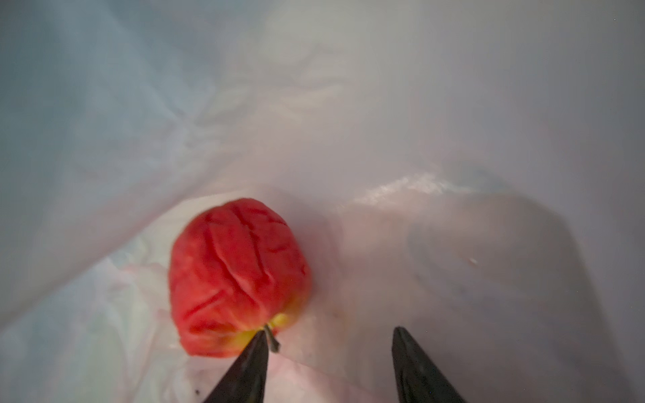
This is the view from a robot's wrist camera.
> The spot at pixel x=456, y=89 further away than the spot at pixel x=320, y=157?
no
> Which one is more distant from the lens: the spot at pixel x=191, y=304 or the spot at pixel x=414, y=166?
spot at pixel x=414, y=166
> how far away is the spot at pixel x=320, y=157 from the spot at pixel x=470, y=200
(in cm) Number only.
9.7
